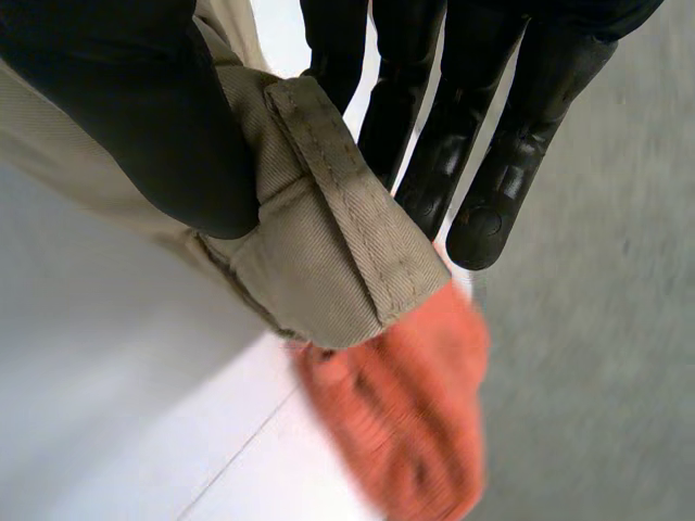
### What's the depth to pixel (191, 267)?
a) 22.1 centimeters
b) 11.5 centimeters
a

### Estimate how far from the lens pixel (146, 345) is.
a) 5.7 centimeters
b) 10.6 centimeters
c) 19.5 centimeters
c

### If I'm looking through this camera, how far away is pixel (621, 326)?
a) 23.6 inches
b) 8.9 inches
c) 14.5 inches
a

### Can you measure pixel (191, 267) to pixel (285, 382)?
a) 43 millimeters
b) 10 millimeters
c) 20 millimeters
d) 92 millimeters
d

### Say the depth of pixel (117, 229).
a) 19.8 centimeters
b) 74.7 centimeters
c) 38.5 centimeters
a

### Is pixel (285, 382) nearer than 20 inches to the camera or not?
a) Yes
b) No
a

